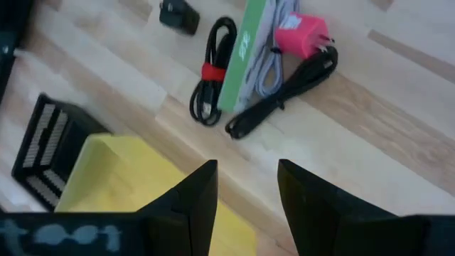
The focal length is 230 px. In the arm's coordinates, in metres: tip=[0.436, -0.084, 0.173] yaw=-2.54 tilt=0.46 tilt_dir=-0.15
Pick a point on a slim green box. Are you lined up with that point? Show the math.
Slim green box: at (248, 46)
Where the gripper would land: (289, 140)
Offset right in the image ≈ -0.024 m
Offset up in the image ≈ 0.087 m
Image right, in the arm's axes = (cos(yaw), sin(yaw)) = (cos(-2.54), sin(-2.54)) = (-0.824, -0.566)
Image up, in the arm's axes = (-sin(yaw), cos(yaw)) = (0.566, -0.824)
Move = offset right × image right + offset up × image up = -0.024 × (-0.824, -0.566) + 0.087 × (0.566, -0.824) = (0.069, -0.058) m
Target = tip + move = (0.436, -0.084) + (0.069, -0.058) = (0.505, -0.142) m
Length of the move = √(0.069² + (-0.058)²) = 0.090 m
Lined up (within 0.02 m)? 0.090 ≥ 0.02, so no
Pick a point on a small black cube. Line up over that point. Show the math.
Small black cube: at (180, 16)
Where the gripper would land: (289, 140)
Offset right in the image ≈ -0.114 m
Offset up in the image ≈ 0.143 m
Image right, in the arm's axes = (cos(yaw), sin(yaw)) = (cos(-2.54), sin(-2.54)) = (-0.824, -0.566)
Image up, in the arm's axes = (-sin(yaw), cos(yaw)) = (0.566, -0.824)
Move = offset right × image right + offset up × image up = -0.114 × (-0.824, -0.566) + 0.143 × (0.566, -0.824) = (0.175, -0.053) m
Target = tip + move = (0.436, -0.084) + (0.175, -0.053) = (0.611, -0.137) m
Length of the move = √(0.175² + (-0.053)²) = 0.183 m
Lined up before moving (within 0.02 m)? 0.183 ≥ 0.02, so no
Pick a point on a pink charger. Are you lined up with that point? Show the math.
Pink charger: at (301, 35)
Where the gripper would land: (289, 140)
Offset right in the image ≈ 0.016 m
Offset up in the image ≈ 0.105 m
Image right, in the arm's axes = (cos(yaw), sin(yaw)) = (cos(-2.54), sin(-2.54)) = (-0.824, -0.566)
Image up, in the arm's axes = (-sin(yaw), cos(yaw)) = (0.566, -0.824)
Move = offset right × image right + offset up × image up = 0.016 × (-0.824, -0.566) + 0.105 × (0.566, -0.824) = (0.046, -0.096) m
Target = tip + move = (0.436, -0.084) + (0.046, -0.096) = (0.482, -0.180) m
Length of the move = √(0.046² + (-0.096)²) = 0.106 m
Lined up (within 0.02 m)? 0.106 ≥ 0.02, so no
